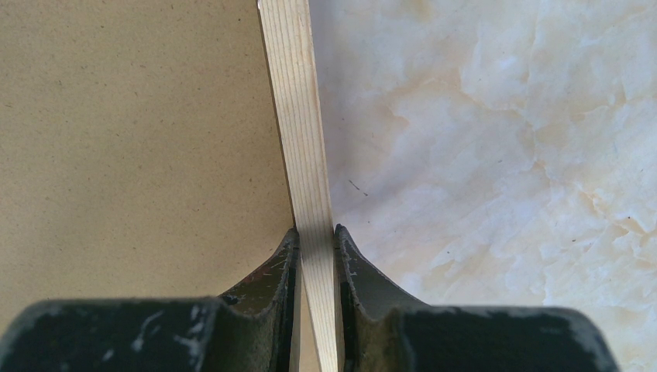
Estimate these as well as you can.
> Estimate how far the spot at (x=143, y=244) lies from the spot at (x=522, y=140) in the physical scene.
Straight line: 179 mm.
> Estimate how far the spot at (x=436, y=235) lies from the spot at (x=321, y=53) in the physical scene.
Straight line: 106 mm.
> Estimate how far the spot at (x=399, y=215) lies from the spot at (x=583, y=262) in the physical scene.
Straight line: 123 mm.
> farther from camera: the spot at (x=583, y=262) or the spot at (x=399, y=215)?
The farther one is the spot at (x=583, y=262).
